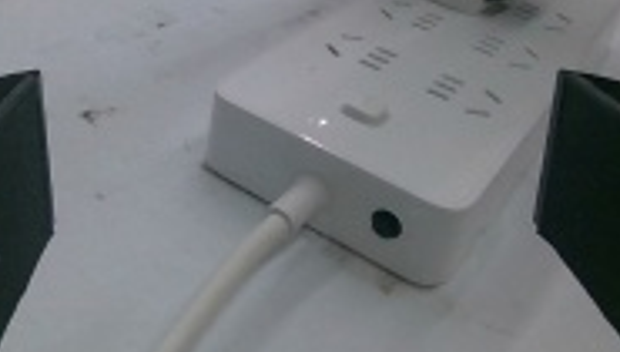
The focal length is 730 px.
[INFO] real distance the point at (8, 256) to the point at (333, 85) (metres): 0.160
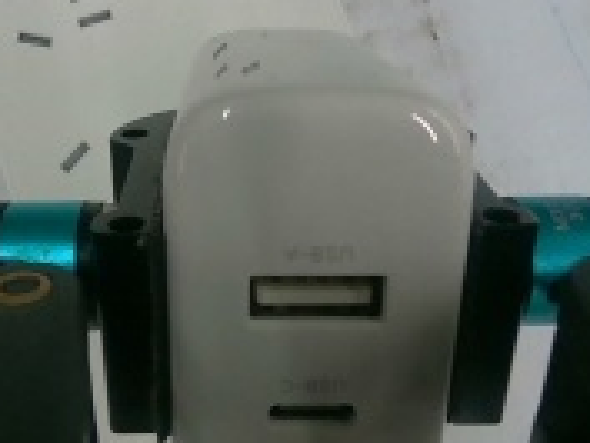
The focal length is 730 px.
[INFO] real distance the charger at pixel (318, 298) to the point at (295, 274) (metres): 0.004
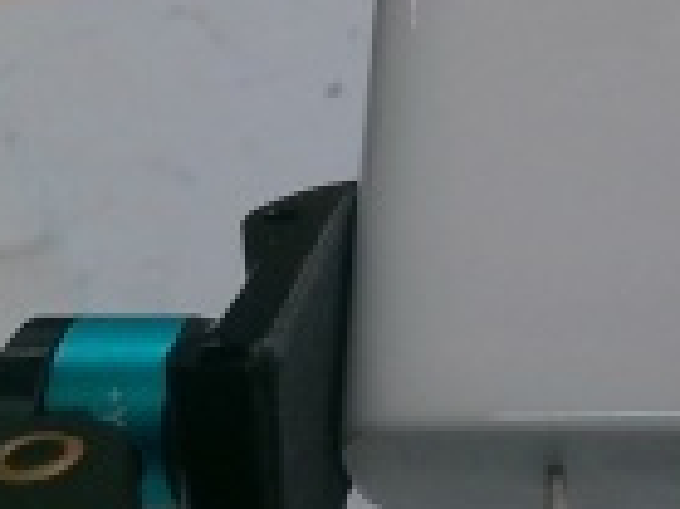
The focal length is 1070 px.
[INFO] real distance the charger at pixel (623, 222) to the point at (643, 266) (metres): 0.005
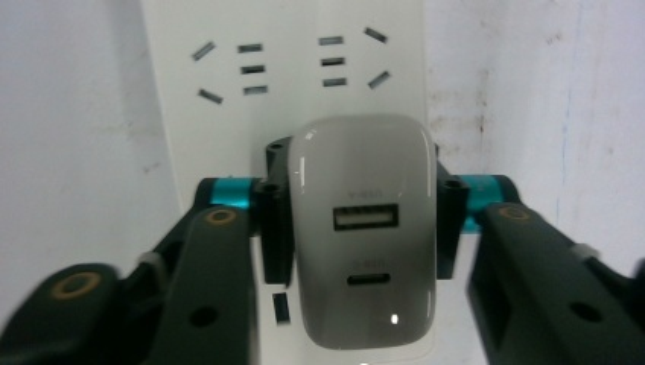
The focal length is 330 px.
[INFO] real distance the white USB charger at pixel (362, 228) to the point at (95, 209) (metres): 0.119
